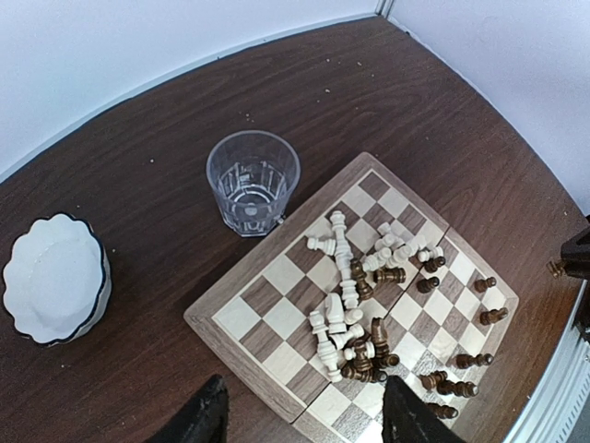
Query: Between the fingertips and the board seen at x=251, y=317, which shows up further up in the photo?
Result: The board seen at x=251, y=317 is further up in the photo.
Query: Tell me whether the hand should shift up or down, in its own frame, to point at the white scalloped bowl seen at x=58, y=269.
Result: It's down in the gripper's frame.
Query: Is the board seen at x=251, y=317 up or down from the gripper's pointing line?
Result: Go down.
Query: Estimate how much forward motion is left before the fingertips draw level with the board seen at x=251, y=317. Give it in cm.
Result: The board seen at x=251, y=317 is 15.7 centimetres ahead.
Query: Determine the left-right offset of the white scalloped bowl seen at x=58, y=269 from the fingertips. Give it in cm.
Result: I'd say 27.8 centimetres left.
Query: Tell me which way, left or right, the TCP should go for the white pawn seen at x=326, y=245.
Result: From what I can see, right.
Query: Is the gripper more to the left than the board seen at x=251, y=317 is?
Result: no
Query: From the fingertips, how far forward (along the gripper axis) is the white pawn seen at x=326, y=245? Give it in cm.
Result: The white pawn seen at x=326, y=245 is 21.1 centimetres ahead.
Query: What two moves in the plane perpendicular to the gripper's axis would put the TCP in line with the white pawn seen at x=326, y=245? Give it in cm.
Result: Go 2.0 centimetres right and 5.3 centimetres down.
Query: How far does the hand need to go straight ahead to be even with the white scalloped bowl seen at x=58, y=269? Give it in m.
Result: 0.165 metres.
